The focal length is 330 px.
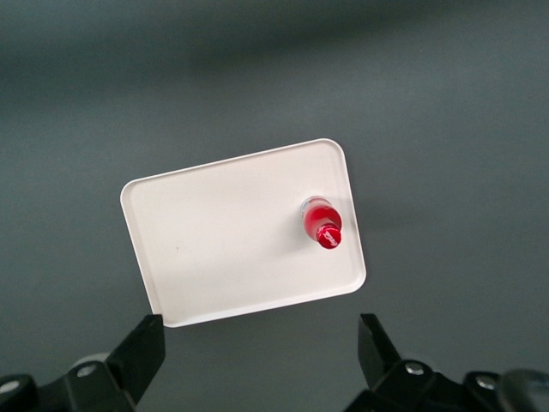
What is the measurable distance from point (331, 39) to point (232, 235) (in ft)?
1.17

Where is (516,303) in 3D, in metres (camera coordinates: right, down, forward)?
(0.421, 0.172, 0.578)

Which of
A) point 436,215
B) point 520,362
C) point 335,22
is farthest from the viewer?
point 520,362

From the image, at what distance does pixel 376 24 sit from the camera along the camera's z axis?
51.6cm

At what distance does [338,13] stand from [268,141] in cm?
22.7

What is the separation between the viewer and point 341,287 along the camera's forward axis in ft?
1.88

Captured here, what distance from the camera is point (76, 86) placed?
0.53 m

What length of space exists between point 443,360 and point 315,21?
24.63 inches

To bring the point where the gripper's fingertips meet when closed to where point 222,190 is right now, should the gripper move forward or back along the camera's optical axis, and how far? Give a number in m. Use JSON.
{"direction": "forward", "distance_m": 0.398}

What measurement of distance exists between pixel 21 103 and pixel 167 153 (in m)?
0.25

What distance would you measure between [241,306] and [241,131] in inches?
11.86

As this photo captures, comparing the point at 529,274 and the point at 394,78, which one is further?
the point at 529,274

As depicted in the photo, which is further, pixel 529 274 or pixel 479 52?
pixel 529 274

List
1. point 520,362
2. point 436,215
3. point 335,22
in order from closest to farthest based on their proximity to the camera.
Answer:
point 335,22
point 436,215
point 520,362

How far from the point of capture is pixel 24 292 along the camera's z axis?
581 mm

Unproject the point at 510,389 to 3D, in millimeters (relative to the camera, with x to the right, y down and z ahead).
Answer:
(60, 47, 85)

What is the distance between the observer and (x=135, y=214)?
1.835 ft

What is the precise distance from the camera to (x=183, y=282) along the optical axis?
57.6cm

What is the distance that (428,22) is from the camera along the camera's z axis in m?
0.52

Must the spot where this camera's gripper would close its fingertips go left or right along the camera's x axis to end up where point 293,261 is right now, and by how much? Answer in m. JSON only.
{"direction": "right", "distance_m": 0.036}

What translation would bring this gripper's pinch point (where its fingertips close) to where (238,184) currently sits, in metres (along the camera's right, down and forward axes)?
(-0.056, -0.089, 0.396)

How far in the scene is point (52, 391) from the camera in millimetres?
96

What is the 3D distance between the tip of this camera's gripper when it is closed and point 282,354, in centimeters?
48.9

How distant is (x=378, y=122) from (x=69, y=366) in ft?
2.29

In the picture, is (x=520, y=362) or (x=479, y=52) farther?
(x=520, y=362)

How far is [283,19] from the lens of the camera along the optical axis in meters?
0.52

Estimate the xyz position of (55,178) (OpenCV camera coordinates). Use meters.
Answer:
(-0.376, -0.048, 0.552)
